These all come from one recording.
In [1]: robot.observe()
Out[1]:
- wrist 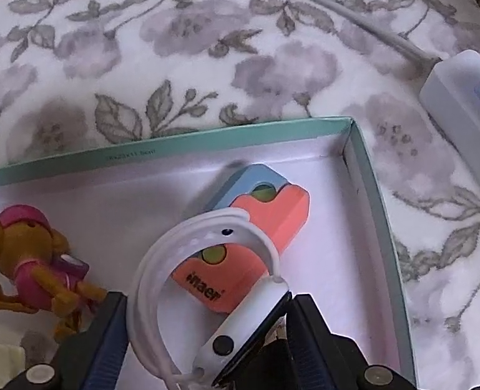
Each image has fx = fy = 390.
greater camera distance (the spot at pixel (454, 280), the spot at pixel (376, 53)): The spot at pixel (376, 53).
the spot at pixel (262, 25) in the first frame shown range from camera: 0.251 m.
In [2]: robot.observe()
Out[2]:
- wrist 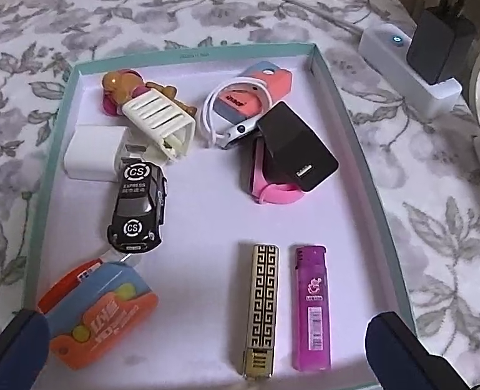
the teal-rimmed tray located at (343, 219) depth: 0.268 m.
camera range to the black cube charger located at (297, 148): 0.235 m.
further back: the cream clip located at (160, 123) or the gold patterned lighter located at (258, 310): The cream clip.
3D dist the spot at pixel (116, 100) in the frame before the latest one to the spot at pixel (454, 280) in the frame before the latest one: 0.226 m.
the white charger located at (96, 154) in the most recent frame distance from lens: 0.265 m.
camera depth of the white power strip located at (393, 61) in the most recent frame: 0.342 m.
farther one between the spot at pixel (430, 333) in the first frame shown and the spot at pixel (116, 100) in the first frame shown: The spot at pixel (116, 100) in the first frame shown.
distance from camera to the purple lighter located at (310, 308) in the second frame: 0.222 m.
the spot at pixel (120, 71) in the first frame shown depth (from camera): 0.242 m.
